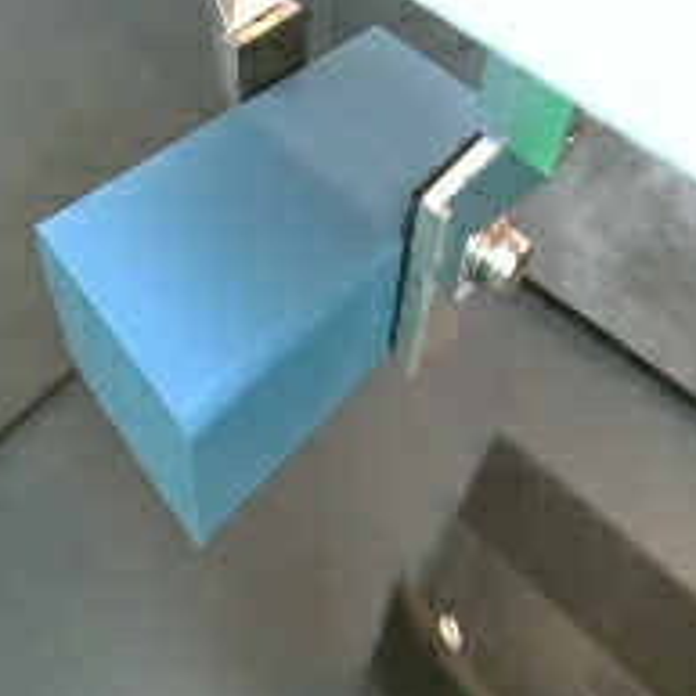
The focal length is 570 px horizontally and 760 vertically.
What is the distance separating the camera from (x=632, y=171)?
0.372m

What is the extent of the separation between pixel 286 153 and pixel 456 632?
0.640 feet

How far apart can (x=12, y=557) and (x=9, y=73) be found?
196mm

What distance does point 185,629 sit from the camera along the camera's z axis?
260 millimetres

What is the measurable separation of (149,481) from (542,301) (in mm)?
270

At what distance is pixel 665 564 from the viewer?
12.04 inches

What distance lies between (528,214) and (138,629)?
1.012 feet

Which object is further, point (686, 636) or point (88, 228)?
point (686, 636)

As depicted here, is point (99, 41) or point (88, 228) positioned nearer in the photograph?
point (88, 228)

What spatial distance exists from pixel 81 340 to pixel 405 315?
0.243 feet

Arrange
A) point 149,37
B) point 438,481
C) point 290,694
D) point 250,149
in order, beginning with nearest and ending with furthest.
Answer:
point 250,149
point 290,694
point 438,481
point 149,37

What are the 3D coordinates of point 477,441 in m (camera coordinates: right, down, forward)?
(0.075, 0.041, 0.333)

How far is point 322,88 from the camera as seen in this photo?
5.98 inches

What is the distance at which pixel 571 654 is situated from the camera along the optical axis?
0.268m

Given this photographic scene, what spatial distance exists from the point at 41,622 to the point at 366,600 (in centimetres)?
15.6

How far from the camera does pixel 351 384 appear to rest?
136 mm

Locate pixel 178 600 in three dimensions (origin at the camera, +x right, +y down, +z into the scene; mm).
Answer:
(-82, 92, 266)

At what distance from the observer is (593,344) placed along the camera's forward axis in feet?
1.249

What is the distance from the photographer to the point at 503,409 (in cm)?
34.6

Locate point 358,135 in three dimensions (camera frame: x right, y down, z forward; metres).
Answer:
(0.003, -0.040, 0.143)

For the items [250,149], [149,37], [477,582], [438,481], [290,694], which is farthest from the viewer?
[149,37]

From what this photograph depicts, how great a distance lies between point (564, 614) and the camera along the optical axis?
27.7cm

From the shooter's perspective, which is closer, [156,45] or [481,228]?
[481,228]
